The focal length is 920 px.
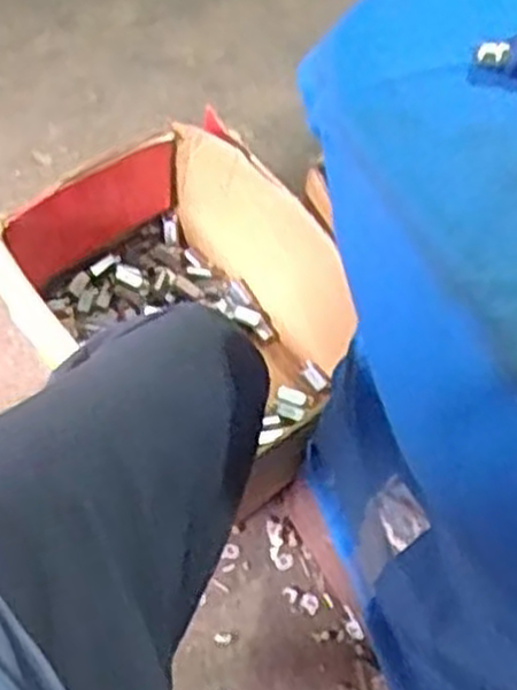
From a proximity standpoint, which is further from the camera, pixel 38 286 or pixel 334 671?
pixel 38 286

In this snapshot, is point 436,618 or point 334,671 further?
point 334,671

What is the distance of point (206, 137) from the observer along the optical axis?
3.425 ft

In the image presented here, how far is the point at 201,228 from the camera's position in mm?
1128

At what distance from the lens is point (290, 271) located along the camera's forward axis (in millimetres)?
1094

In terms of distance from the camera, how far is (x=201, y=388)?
0.555 metres

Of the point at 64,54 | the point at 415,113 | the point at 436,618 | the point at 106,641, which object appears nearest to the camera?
the point at 106,641

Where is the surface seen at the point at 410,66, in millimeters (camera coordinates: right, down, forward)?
(79, -147, 499)

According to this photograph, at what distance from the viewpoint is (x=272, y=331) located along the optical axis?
1132 millimetres

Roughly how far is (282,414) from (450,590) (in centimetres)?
44.9

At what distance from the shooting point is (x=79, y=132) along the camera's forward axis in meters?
1.264

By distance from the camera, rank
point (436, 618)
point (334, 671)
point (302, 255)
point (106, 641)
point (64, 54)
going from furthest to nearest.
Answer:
point (64, 54)
point (302, 255)
point (334, 671)
point (436, 618)
point (106, 641)

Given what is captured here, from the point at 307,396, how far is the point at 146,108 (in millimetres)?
514

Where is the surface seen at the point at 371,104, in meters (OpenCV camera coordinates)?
(0.058, -0.125, 0.491)

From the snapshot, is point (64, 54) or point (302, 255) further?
point (64, 54)

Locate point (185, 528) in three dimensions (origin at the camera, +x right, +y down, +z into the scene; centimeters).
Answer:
(-4.1, 10.1, 50.7)

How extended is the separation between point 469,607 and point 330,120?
34.0 cm

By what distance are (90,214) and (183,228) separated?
0.428ft

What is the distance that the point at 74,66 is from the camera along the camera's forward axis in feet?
4.280

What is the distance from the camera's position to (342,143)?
495 mm

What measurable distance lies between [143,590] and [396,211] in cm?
23.2

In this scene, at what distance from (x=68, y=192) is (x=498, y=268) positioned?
0.686 metres

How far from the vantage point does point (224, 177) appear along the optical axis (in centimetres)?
106.3
